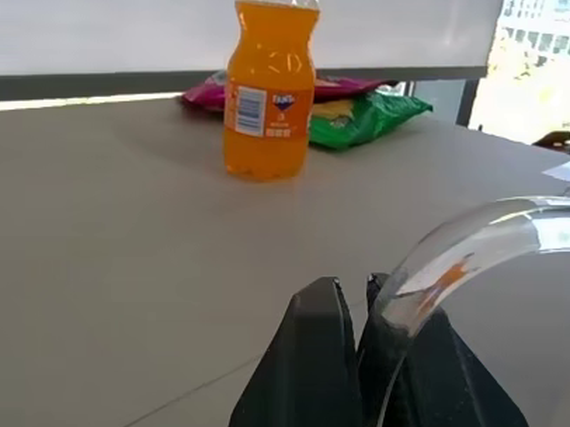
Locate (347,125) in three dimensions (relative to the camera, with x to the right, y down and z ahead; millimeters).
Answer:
(58, -81, 520)

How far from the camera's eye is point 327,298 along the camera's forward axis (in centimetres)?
7.9

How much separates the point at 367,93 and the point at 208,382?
17.88 inches

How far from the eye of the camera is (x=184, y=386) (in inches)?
7.63

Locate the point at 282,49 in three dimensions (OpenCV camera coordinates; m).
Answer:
(-0.001, -0.110, 0.381)

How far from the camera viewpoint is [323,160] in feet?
1.580

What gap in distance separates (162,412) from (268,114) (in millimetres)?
247

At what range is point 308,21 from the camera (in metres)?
0.383

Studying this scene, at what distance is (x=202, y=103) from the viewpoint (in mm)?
548

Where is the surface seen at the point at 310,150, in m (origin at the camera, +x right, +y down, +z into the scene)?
(0.024, -0.056, 0.506)

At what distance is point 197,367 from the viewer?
0.670 ft

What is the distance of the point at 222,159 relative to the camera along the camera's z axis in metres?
0.451

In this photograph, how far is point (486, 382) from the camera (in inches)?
2.62

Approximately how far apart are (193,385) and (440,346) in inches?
5.58

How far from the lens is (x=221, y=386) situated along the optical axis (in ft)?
0.642

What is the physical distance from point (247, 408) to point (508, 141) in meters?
0.648

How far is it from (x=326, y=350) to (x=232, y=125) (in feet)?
1.131

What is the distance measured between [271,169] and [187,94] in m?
0.191
